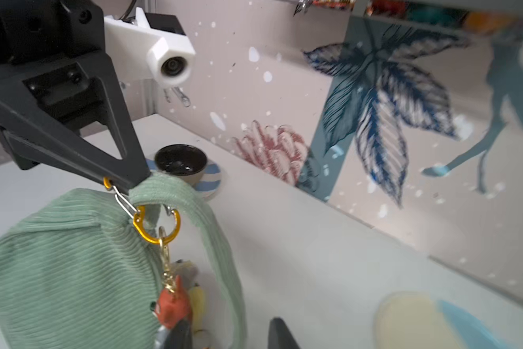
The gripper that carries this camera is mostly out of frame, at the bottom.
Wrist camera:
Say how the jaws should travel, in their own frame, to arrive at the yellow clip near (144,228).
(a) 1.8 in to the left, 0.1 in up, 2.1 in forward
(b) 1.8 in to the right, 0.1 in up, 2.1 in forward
a
